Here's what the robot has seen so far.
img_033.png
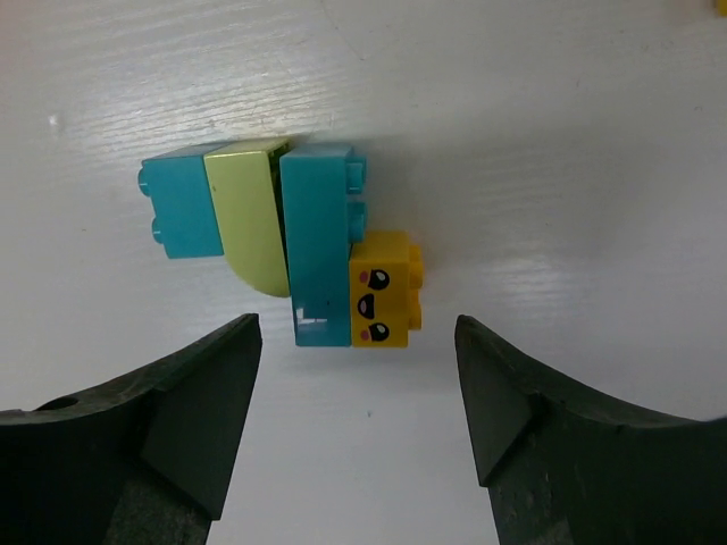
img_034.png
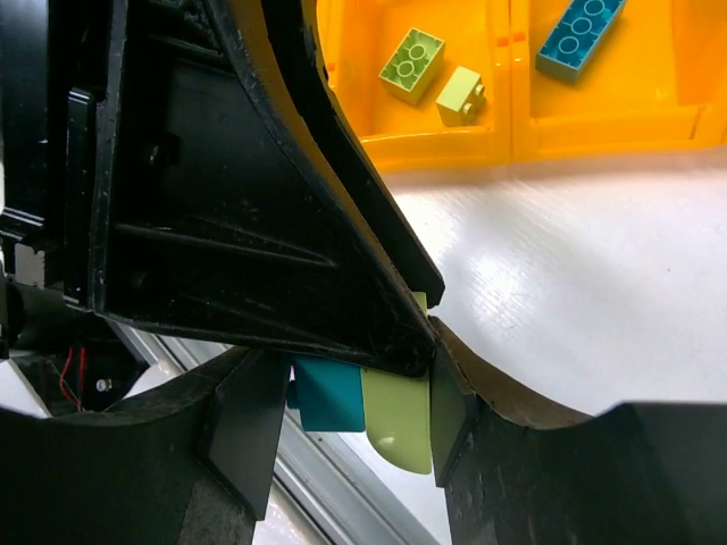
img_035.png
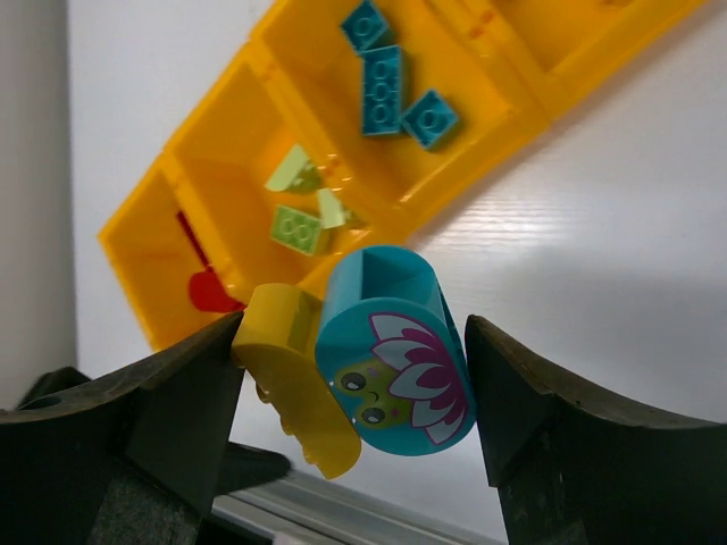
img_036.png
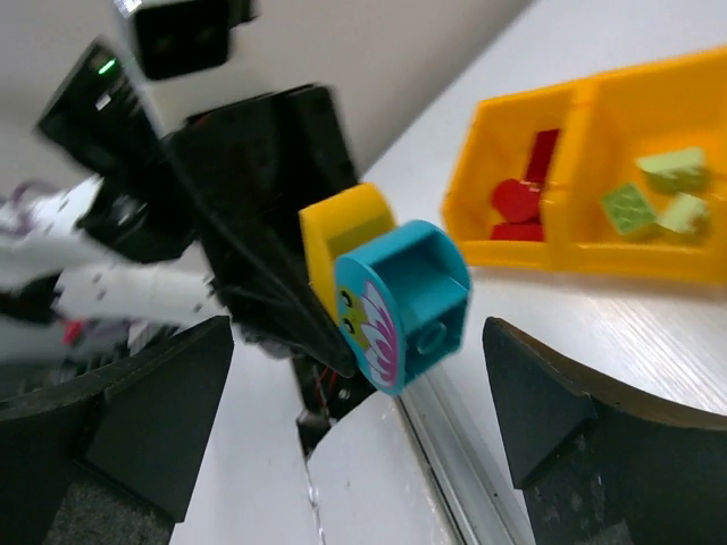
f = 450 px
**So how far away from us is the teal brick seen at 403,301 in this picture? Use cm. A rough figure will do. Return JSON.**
{"answer_cm": 15}

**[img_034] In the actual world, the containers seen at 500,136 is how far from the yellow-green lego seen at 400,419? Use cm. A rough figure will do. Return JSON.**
{"answer_cm": 22}

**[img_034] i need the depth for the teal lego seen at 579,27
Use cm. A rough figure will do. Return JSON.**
{"answer_cm": 31}

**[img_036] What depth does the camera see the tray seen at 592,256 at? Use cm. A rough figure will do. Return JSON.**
{"answer_cm": 38}

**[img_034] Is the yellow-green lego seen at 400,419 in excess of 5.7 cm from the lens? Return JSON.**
{"answer": true}

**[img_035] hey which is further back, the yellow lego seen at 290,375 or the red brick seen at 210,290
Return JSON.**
{"answer": "red brick"}

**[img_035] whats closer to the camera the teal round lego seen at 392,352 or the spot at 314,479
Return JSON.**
{"answer": "teal round lego seen at 392,352"}

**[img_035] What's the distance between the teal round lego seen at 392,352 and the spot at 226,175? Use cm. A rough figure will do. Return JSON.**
{"answer_cm": 33}

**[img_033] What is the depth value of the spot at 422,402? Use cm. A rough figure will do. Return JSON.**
{"answer_cm": 20}

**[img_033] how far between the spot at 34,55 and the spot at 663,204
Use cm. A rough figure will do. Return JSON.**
{"answer_cm": 23}

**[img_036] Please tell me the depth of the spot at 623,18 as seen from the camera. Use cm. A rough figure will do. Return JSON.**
{"answer_cm": 52}

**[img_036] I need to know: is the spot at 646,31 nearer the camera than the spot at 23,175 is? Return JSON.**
{"answer": true}

